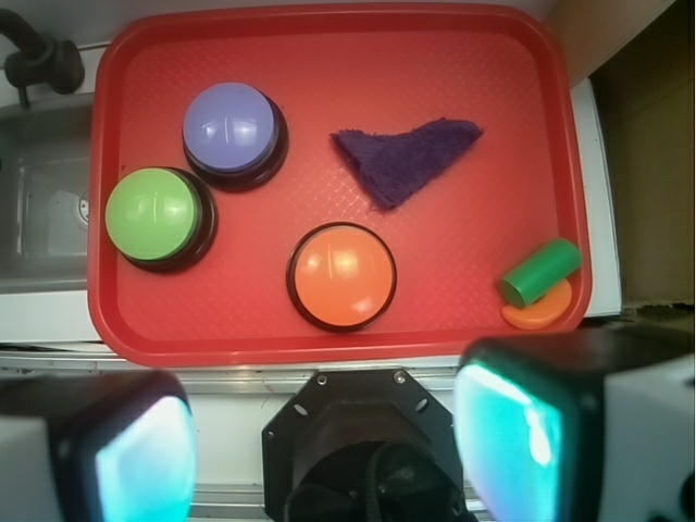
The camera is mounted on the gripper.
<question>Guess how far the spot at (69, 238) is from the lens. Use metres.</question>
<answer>0.307 metres</answer>
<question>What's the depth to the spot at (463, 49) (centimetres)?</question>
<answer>31.4 centimetres</answer>
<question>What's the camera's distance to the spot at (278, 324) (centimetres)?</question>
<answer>29.7 centimetres</answer>
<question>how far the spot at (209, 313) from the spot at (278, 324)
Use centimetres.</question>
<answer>5.9 centimetres</answer>
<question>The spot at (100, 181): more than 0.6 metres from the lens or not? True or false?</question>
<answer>false</answer>
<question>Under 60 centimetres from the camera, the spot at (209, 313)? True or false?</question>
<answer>true</answer>
